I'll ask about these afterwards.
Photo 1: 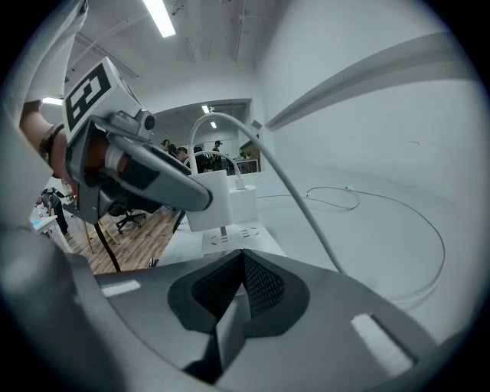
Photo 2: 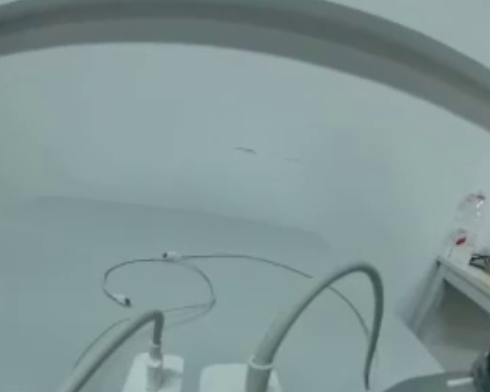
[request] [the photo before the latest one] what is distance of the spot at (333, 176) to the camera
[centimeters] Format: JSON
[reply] {"estimate_cm": 53.2}
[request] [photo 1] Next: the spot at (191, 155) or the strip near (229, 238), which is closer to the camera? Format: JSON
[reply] {"estimate": "spot at (191, 155)"}
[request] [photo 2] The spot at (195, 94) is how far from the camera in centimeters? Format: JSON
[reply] {"estimate_cm": 104.1}
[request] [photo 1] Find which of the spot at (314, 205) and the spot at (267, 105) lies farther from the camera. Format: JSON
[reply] {"estimate": "spot at (267, 105)"}
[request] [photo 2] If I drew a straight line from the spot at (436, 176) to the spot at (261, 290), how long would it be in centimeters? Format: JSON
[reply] {"estimate_cm": 96.5}
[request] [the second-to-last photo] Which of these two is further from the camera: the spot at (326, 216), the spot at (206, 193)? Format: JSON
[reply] {"estimate": "spot at (326, 216)"}
